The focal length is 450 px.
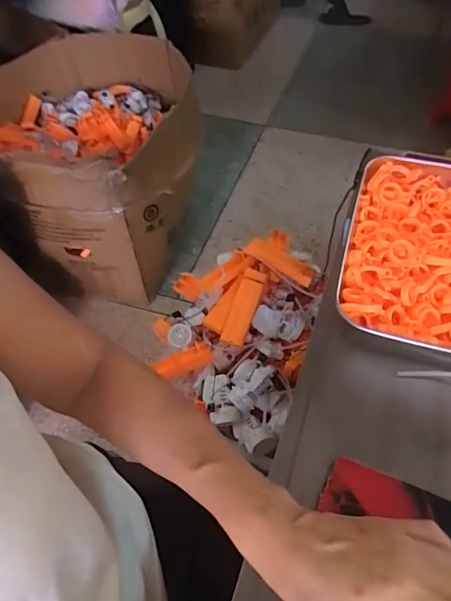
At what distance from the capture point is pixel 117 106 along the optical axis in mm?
1414

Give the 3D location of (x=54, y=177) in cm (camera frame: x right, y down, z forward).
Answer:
(-40.4, -28.8, 117.7)

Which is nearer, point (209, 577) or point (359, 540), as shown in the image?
point (359, 540)

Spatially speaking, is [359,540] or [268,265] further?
[268,265]

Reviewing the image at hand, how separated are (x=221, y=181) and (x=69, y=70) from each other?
2.154 ft

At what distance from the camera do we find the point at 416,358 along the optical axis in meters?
0.40

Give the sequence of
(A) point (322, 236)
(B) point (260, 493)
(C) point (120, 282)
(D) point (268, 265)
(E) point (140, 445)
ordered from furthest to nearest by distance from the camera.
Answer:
(A) point (322, 236), (C) point (120, 282), (D) point (268, 265), (E) point (140, 445), (B) point (260, 493)

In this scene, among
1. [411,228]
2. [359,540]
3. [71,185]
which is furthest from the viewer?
[71,185]

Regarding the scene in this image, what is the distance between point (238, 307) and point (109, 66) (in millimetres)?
1219

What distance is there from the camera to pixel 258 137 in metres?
1.79

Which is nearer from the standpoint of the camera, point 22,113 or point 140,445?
point 140,445

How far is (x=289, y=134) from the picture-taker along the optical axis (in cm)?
196.1

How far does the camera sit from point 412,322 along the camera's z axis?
0.38 metres

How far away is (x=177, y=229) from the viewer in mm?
1318

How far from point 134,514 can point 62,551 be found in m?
0.16

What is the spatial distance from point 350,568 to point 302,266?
486 mm

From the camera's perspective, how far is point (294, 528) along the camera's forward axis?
0.839ft

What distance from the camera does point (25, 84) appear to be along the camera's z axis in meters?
1.40

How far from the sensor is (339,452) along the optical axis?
14.57 inches

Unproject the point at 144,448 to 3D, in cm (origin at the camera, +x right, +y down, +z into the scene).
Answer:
(-5.7, 11.1, 32.8)

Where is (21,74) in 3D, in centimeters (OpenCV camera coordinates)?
(-54.7, -60.8, 137.6)

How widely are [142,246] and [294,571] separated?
112.9cm

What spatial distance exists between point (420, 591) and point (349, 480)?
4.93 inches
